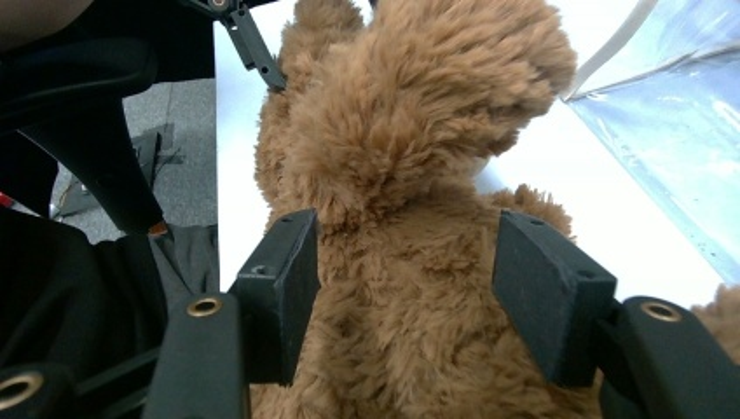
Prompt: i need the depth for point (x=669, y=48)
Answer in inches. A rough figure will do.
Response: 13

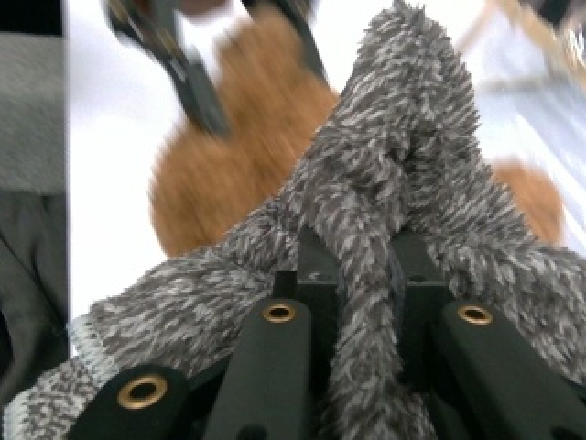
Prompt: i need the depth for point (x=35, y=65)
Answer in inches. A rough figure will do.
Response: 54

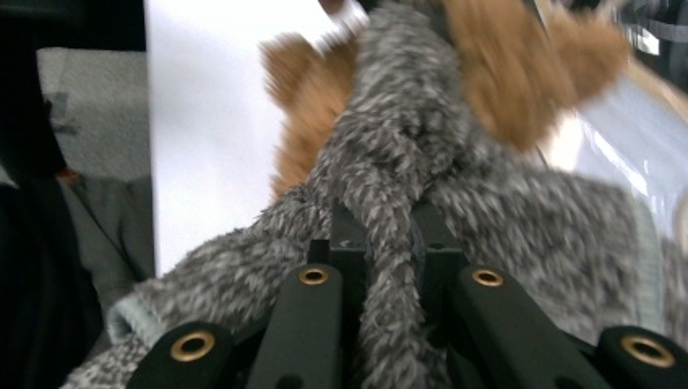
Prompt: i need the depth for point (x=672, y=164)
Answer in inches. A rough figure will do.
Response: 13

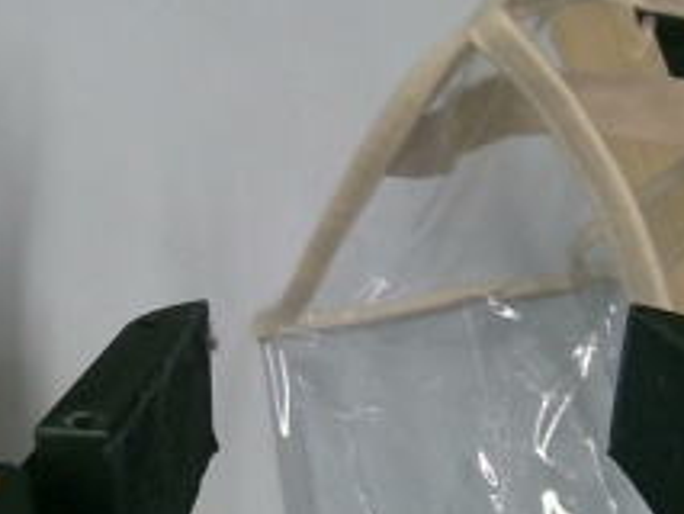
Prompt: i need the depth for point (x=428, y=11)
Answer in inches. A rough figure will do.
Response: 18

